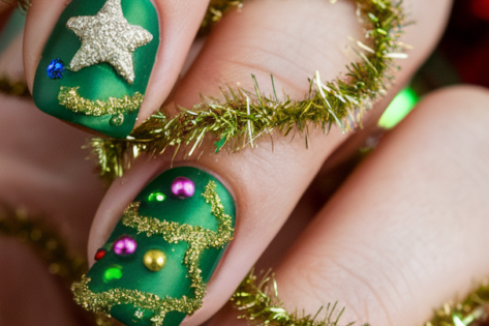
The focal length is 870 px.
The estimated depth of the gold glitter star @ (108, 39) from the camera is 11 cm.
